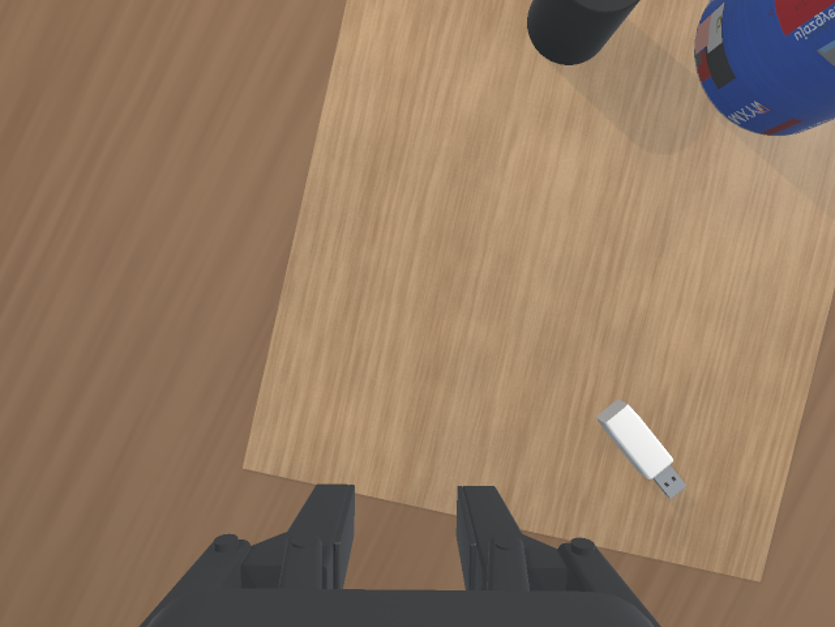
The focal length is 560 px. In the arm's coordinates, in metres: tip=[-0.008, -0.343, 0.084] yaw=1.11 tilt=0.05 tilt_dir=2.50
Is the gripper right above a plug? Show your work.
Plug: pixel (641, 447)
Where the gripper would land: (405, 436)
Gap right in the image: about 0.090 m
Gap up in the image: about 0.000 m
Image right, in the arm's axes = (cos(yaw), sin(yaw)) = (cos(1.11), sin(1.11)) = (0.445, 0.896)
Image up, in the arm's axes = (-sin(yaw), cos(yaw)) = (-0.896, 0.445)
Move = gap right * image right + gap up * image up = 0.090 * (0.445, 0.896) + 0.000 * (-0.896, 0.445) = (0.040, 0.081) m
Target = tip + move = (-0.008, -0.343) + (0.040, 0.081) = (0.032, -0.262) m
Length of the move = sqrt(0.040^2 + 0.081^2) = 0.090 m
Lined up (within 0.02 m)? 0.090 >= 0.02, so no
